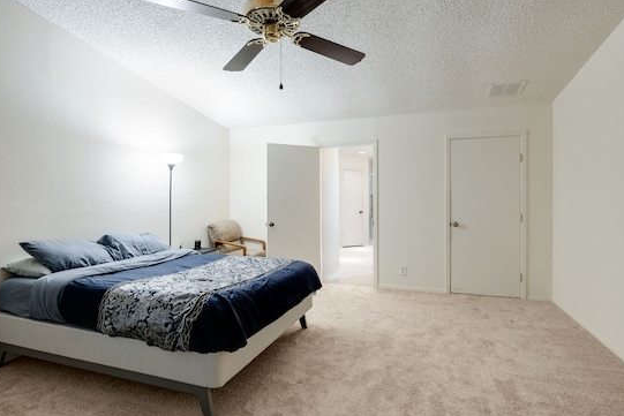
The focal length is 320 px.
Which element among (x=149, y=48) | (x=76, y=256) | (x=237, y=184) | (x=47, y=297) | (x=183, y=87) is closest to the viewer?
(x=47, y=297)

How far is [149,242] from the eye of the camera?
3404mm

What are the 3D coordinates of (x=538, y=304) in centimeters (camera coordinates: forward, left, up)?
(355, -257, -110)

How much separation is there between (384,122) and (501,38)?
180 cm

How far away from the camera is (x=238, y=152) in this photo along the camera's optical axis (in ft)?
16.7

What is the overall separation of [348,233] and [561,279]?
498 cm

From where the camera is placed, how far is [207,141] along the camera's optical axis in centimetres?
469

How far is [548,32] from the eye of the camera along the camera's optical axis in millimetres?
2509

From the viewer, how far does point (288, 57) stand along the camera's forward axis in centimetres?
316

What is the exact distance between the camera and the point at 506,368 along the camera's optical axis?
2229 millimetres

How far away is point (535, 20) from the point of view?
238 cm

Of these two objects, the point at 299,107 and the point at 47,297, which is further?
the point at 299,107

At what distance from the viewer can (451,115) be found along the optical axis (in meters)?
3.99

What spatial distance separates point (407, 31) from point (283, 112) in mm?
2114

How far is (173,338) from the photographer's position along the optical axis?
5.84ft

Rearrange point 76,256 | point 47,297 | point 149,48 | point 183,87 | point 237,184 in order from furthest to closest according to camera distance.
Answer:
point 237,184, point 183,87, point 149,48, point 76,256, point 47,297

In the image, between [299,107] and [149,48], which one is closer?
[149,48]

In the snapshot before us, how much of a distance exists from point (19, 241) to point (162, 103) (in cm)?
210

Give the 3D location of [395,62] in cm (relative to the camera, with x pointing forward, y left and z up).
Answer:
(311, -82, 143)

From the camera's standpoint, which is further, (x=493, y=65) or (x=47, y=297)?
(x=493, y=65)

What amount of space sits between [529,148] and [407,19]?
234 centimetres

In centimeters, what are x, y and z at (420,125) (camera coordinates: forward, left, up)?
(413, -142, 108)

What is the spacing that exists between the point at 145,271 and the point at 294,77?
2.41 metres
